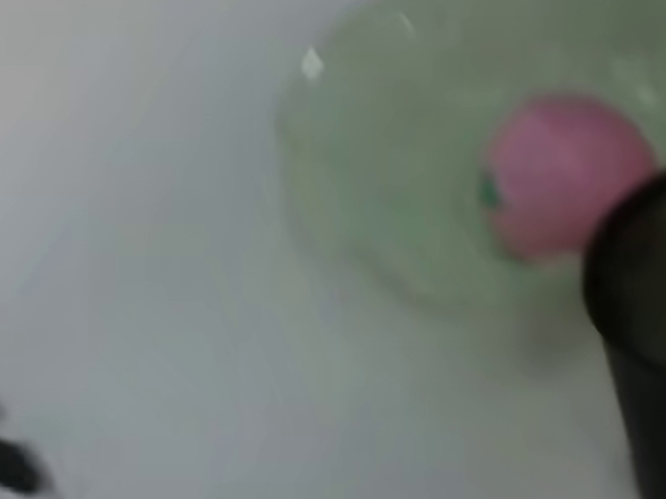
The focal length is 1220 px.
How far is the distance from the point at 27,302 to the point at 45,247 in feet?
0.109

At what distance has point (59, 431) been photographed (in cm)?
49.1

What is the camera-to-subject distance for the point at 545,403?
1.406ft

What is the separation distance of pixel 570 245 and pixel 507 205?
1.15 inches

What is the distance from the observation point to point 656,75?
508mm

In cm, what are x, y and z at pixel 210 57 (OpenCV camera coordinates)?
(-6.3, -9.9, 63.8)

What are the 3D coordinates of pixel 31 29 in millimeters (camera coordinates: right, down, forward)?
(-172, -125, 710)

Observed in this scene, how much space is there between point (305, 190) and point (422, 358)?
0.079 meters

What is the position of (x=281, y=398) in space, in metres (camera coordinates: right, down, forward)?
(-0.020, 0.057, 0.467)

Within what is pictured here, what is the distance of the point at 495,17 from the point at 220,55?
0.166 m

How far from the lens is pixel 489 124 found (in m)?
0.528

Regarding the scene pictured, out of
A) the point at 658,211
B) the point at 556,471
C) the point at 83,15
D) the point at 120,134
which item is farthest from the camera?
the point at 83,15

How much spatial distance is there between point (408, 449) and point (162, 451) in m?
0.099

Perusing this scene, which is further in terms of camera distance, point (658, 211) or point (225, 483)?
point (225, 483)

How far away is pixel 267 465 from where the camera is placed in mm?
448

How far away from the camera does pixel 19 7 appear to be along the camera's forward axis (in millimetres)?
732

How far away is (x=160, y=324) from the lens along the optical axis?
51.5 cm

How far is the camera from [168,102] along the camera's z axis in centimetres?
62.3

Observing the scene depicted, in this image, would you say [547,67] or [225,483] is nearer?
[225,483]

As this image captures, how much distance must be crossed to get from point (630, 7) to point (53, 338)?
0.282 metres

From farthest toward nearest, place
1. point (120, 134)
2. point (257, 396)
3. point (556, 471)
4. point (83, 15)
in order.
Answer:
point (83, 15), point (120, 134), point (257, 396), point (556, 471)

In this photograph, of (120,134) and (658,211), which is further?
(120,134)

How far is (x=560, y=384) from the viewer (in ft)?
1.418
